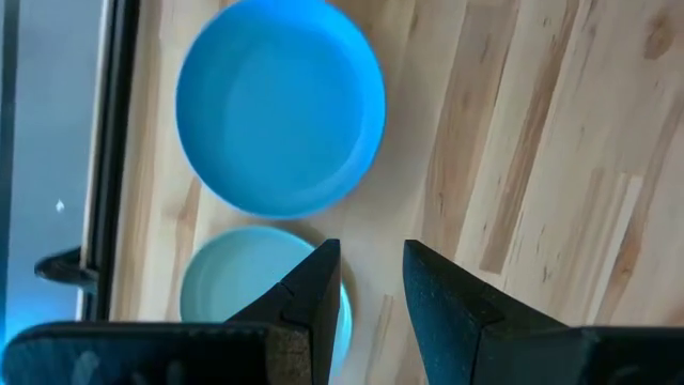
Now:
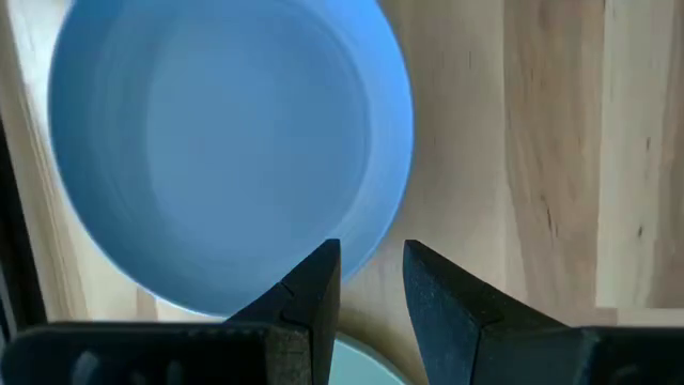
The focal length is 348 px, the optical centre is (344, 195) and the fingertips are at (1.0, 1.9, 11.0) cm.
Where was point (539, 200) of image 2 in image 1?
[439, 197]
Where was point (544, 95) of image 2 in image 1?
[456, 142]
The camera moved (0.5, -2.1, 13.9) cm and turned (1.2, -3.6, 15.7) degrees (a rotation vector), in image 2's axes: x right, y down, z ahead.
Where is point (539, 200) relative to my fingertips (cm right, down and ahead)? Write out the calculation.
Match in image 1: (439, 197)
Lens distortion: small
Corrected for the turn = (439, 197) rotated by (-1.2, 3.6, -15.7) degrees = (461, 175)
Disparity in x = 461 − 539 = -78 px
Pixels from centre = 461 − 344 = 117 px
Depth = (focal length × move right − pixels from centre × move ahead) ÷ disparity = (348 × 0.5 − 117 × 13.9) ÷ (-78) = (174 − 1626.3) ÷ (-78) = -1452.3 ÷ (-78) = 18.6 cm
Right of the camera = (x − centre x) × depth ÷ focal length = (539 − 344) × 18.6 ÷ 348 = 10.4 cm
Down from the camera = (y − centre y) × depth ÷ focal length = (200 − 195) × 18.6 ÷ 348 = 0.3 cm
From the fingertips = (right, down, depth) − fingertips = (10.4, 0.3, 18.6) − (1.0, 1.9, 11.0) = (9.4, -1.6, 7.6) cm
Between the fingers? no
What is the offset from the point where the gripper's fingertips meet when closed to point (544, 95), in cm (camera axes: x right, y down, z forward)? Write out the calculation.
Match in image 1: (456, 142)
Lens distortion: small
Corrected for the turn = (456, 142) rotated by (-1.2, 3.6, -15.7) degrees = (462, 117)
Disparity in x = 462 − 544 = -82 px
Pixels from centre = 462 − 344 = 118 px
Depth = (focal length × move right − pixels from centre × move ahead) ÷ disparity = (348 × 0.5 − 118 × 13.9) ÷ (-82) = (174 − 1640.2) ÷ (-82) = -1466.2 ÷ (-82) = 17.9 cm
Right of the camera = (x − centre x) × depth ÷ focal length = (544 − 344) × 17.9 ÷ 348 = 10.3 cm
Down from the camera = (y − centre y) × depth ÷ focal length = (95 − 195) × 17.9 ÷ 348 = -5.1 cm
From the fingertips = (right, down, depth) − fingertips = (10.3, -5.1, 17.9) − (1.0, 1.9, 11.0) = (9.3, -7.0, 6.9) cm
Between the fingers? no
